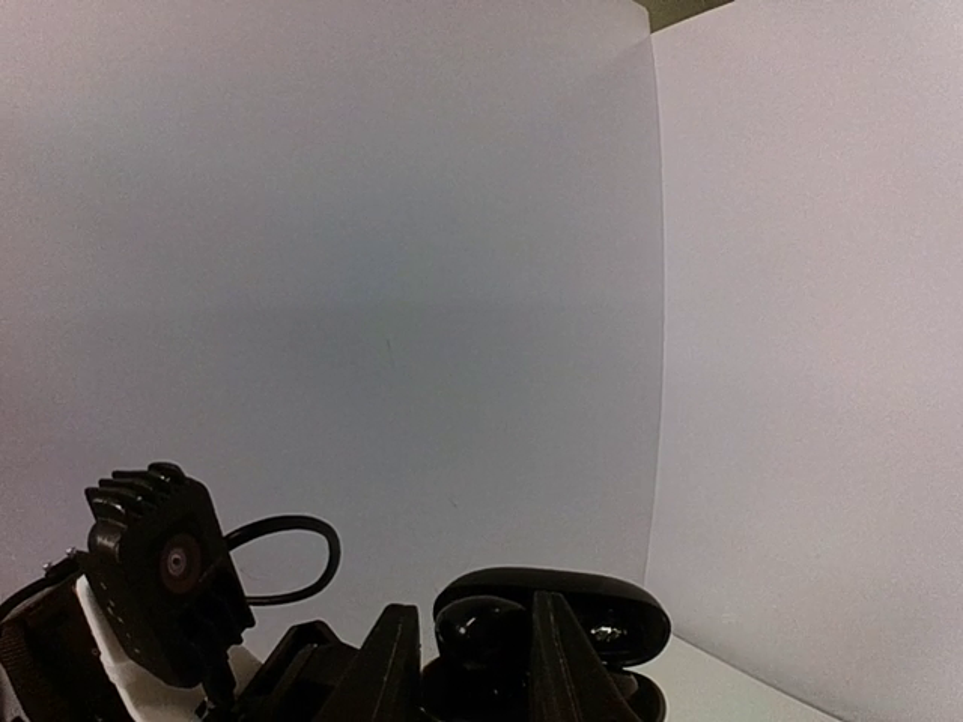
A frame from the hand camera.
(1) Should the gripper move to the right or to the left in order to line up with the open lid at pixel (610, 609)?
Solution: Right
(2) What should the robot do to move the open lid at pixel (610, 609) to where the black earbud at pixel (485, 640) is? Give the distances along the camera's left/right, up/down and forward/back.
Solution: Left by 27 mm, then down by 2 mm, then back by 8 mm
